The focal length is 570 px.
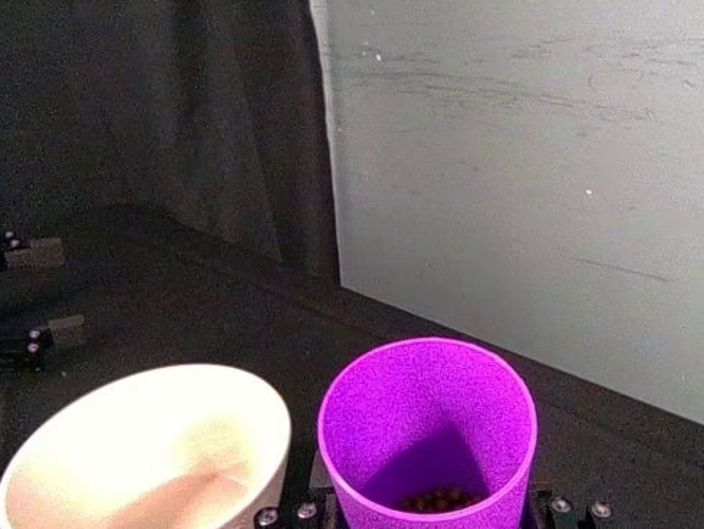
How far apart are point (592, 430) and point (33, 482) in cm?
32.8

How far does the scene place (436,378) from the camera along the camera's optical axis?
16.0 cm

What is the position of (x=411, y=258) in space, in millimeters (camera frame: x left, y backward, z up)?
(-95, -895, 10)

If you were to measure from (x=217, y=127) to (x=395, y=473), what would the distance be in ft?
2.568

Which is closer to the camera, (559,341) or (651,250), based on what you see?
(651,250)

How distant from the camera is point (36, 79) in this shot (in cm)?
75.5

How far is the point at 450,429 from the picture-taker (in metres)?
0.164

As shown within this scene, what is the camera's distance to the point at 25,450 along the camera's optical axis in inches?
11.29

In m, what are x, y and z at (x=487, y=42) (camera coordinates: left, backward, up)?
(-0.167, -0.681, 0.273)

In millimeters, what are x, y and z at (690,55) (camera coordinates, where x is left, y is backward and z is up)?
(-340, -541, 210)

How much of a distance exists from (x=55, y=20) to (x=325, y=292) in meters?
0.520

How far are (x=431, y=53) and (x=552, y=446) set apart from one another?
548mm

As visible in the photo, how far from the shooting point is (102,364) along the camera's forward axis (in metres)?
0.493

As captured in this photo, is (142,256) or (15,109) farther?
(15,109)

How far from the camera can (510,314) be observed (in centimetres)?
80.6

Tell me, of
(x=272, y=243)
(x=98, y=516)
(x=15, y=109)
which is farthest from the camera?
(x=272, y=243)

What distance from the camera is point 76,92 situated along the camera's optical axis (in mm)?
783

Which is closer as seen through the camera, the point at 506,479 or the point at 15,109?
the point at 506,479

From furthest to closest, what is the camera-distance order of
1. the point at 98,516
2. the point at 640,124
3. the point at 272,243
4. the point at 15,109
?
1. the point at 272,243
2. the point at 15,109
3. the point at 640,124
4. the point at 98,516

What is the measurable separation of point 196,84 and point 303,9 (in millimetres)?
191

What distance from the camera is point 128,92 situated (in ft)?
2.666

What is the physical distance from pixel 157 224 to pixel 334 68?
352 mm

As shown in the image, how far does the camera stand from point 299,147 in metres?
0.876
